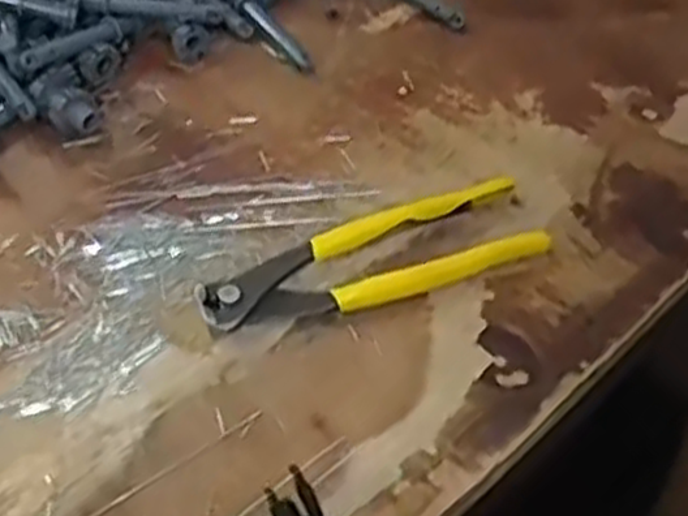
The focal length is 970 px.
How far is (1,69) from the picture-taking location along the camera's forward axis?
1.719 ft

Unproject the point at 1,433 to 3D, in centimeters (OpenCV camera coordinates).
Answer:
(-14.3, 7.3, 41.1)

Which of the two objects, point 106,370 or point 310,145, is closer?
point 106,370

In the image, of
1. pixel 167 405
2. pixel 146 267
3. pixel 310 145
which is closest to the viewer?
pixel 167 405

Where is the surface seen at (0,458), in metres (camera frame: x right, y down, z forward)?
(-0.141, 0.082, 0.404)

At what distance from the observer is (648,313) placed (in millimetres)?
449

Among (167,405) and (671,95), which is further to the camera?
(671,95)

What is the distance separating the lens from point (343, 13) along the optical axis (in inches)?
23.51

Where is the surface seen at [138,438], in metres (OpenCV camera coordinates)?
(-0.086, 0.075, 0.409)

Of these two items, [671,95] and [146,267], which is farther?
[671,95]

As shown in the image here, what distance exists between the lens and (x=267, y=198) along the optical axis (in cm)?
49.4

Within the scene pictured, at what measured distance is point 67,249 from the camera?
0.476 meters

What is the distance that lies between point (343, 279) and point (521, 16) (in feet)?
0.774

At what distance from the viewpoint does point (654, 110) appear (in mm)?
532

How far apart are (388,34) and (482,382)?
25.0 cm

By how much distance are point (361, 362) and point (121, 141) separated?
19.3 centimetres

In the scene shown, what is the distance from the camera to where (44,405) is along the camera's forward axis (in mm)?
420

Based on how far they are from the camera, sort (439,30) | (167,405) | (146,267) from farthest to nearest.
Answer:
(439,30) → (146,267) → (167,405)

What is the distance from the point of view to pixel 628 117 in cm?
52.6

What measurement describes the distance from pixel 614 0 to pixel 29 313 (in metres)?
0.383

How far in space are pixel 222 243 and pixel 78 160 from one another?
98mm

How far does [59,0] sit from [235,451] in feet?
0.951

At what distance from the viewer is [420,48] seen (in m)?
0.570
